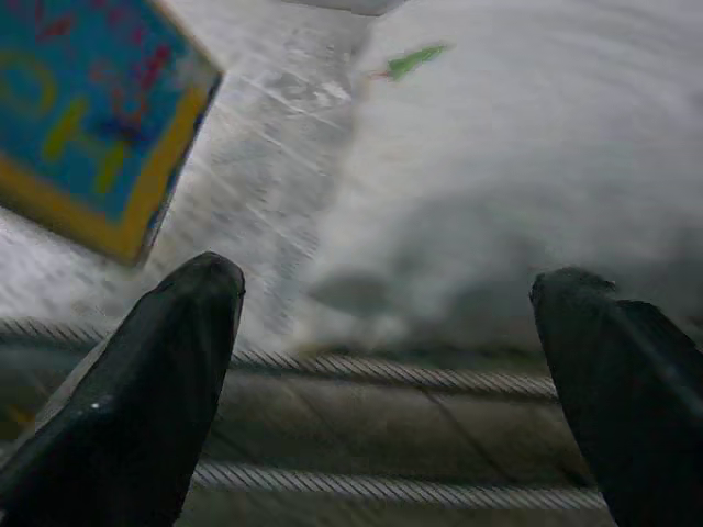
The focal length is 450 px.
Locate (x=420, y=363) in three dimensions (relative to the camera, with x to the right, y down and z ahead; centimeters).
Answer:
(3.4, 5.2, 22.4)

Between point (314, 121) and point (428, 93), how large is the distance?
310mm

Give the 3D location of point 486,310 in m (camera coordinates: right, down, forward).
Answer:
(0.061, 0.023, 0.202)

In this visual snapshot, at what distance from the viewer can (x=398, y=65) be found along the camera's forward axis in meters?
0.290

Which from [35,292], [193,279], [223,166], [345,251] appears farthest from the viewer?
[223,166]

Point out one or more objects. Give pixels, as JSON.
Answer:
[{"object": "book", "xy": [95, 120]}]

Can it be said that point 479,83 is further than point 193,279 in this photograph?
Yes

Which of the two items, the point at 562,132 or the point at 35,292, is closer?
the point at 562,132

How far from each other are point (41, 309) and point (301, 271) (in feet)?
0.466

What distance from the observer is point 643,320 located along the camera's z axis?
71mm

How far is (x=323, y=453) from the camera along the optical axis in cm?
23.0

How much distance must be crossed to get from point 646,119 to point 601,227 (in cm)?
5.4

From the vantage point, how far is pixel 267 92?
0.591m

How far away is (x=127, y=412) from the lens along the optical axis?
0.057 m

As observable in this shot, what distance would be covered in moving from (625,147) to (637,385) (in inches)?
6.22

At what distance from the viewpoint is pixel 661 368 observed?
0.207ft

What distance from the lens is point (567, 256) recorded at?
0.188m

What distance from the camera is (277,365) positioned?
0.744 feet
